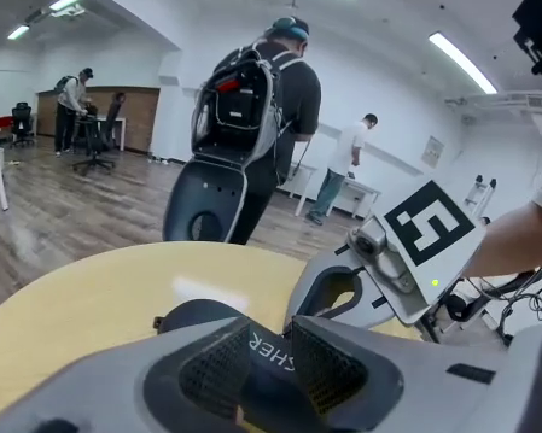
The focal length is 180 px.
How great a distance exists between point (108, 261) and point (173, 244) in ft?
0.315

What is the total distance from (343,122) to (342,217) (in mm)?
1785

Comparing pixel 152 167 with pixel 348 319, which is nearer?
pixel 348 319

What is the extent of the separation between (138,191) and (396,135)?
4.236 m

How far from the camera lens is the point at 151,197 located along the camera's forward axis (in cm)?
192.9

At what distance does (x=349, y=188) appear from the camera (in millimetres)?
3313

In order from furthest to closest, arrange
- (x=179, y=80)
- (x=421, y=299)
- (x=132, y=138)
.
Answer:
1. (x=132, y=138)
2. (x=179, y=80)
3. (x=421, y=299)

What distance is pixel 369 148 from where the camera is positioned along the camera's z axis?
300.5cm

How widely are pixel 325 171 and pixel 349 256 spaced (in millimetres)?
3549

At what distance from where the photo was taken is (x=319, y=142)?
10.655 ft

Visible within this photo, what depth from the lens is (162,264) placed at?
21.5 centimetres

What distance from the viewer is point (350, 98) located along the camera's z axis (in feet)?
9.238

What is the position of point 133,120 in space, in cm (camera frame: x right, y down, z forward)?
(-293.3, -211.9, 313.5)

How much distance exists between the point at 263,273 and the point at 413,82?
4312 millimetres

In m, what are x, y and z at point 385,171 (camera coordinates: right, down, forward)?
(2.166, -0.869, 3.101)

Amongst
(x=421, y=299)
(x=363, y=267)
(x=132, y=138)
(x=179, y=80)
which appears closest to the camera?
(x=421, y=299)

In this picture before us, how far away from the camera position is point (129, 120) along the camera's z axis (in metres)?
3.134

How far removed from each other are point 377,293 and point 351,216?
3.729 m

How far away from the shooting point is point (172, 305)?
0.170 meters

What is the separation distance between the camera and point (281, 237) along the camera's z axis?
206.7 cm

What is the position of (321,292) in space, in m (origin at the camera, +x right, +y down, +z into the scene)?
(0.054, 0.080, 0.178)

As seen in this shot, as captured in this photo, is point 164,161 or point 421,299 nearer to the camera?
point 421,299

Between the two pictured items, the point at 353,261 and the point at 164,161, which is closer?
the point at 353,261
